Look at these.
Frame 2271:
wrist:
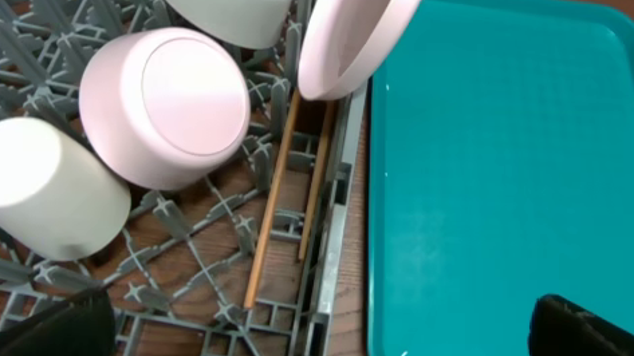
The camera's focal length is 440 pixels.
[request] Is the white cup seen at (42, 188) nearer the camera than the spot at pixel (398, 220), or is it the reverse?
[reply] the white cup seen at (42, 188)
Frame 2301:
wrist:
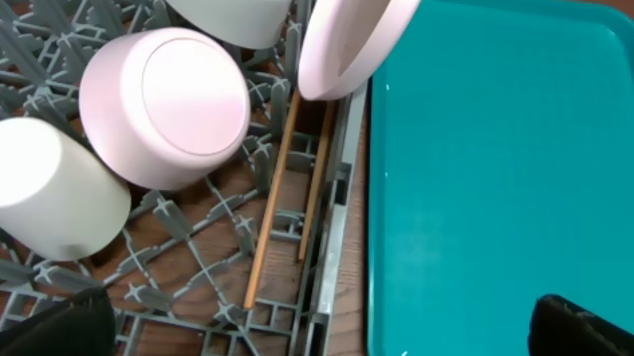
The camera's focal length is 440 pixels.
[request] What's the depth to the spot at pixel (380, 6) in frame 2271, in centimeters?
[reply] 31.5 centimetres
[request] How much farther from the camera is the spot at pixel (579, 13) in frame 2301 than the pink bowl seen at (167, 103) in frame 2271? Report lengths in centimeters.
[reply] 19.4 centimetres
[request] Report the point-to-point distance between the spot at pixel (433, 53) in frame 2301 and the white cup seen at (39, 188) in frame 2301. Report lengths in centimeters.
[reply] 36.7 centimetres
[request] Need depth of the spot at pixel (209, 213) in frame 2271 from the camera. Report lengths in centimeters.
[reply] 35.3 centimetres
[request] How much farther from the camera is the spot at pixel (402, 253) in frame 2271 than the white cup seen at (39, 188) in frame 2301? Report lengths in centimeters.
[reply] 13.0 centimetres
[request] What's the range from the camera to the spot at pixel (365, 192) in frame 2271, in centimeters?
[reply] 38.9 centimetres
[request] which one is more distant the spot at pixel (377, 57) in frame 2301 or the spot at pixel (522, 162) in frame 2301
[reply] the spot at pixel (522, 162) in frame 2301
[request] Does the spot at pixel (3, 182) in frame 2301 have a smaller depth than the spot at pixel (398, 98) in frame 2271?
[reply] yes
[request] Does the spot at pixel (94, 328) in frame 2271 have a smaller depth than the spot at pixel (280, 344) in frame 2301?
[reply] yes
